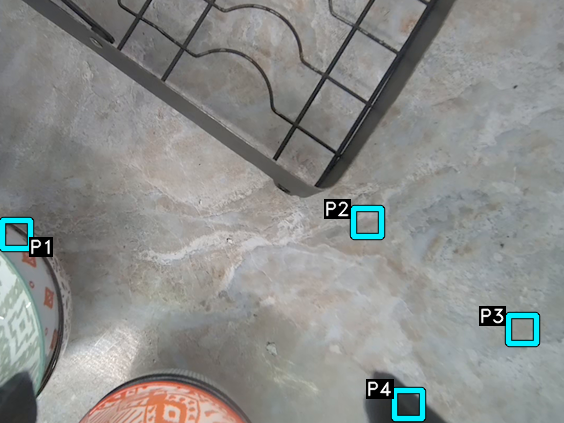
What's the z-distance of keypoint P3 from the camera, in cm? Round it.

28 cm

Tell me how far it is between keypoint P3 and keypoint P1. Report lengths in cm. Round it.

32 cm

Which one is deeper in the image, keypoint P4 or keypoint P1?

Keypoint P1

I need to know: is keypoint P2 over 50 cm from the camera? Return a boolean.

False

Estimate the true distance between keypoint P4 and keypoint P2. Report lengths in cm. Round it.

18 cm

